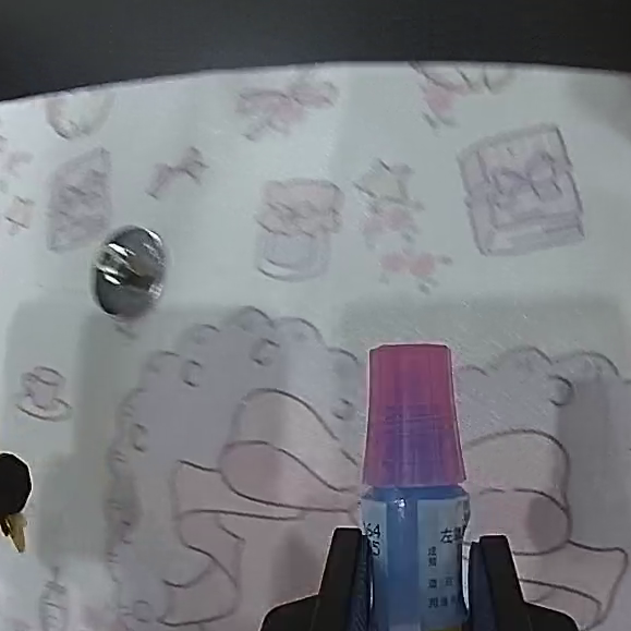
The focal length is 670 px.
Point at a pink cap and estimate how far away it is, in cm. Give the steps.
Pixel: (412, 405)
Edge pixels: (367, 415), (456, 415)
Span in the image = 456 - 367 = 89 px
Physical span ≈ 1.8 cm
Depth = focal length * physical span / span in the image = 670 * 1.8 / 89 = 13.6 cm
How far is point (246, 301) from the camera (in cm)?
25.2
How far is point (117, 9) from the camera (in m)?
0.299
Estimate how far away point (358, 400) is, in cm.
23.6
